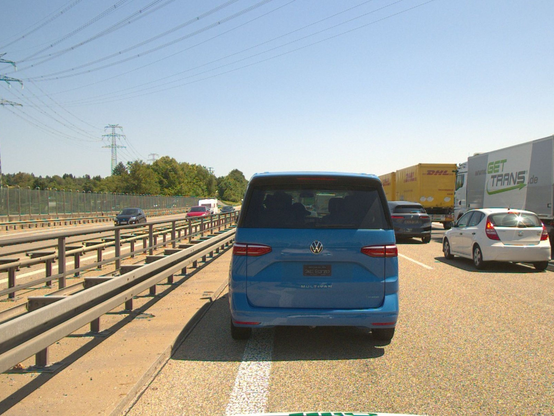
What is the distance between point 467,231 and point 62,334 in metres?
12.4

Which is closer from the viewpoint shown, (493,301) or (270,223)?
(270,223)

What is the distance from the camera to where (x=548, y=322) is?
736 centimetres

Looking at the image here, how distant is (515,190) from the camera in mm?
19858

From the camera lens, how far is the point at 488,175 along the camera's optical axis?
22.5 m

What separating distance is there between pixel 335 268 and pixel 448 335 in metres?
2.06

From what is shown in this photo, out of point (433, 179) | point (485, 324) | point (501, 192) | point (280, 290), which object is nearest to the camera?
point (280, 290)

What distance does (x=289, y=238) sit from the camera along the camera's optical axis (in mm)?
5616

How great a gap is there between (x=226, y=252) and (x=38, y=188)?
42.7m

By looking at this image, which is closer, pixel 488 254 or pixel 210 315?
pixel 210 315

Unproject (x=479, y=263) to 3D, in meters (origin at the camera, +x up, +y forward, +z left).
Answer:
(-1.32, 13.72, -5.06)

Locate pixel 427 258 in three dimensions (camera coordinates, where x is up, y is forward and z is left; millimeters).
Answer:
(-1439, 16455, -4464)

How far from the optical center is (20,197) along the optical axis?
50.5 metres

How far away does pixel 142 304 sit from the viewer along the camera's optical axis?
8.15 metres

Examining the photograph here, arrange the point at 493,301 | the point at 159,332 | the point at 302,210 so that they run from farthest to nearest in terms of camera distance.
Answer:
the point at 493,301 > the point at 159,332 > the point at 302,210

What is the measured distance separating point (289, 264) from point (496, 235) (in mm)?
9199

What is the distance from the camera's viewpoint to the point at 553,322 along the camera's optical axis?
737cm

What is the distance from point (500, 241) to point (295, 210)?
9066 mm

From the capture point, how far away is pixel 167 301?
8.46m

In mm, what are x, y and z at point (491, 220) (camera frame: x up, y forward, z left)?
(-296, 13518, -5280)

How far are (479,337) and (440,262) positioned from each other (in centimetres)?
916

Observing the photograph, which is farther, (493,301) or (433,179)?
(433,179)

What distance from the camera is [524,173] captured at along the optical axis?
752 inches
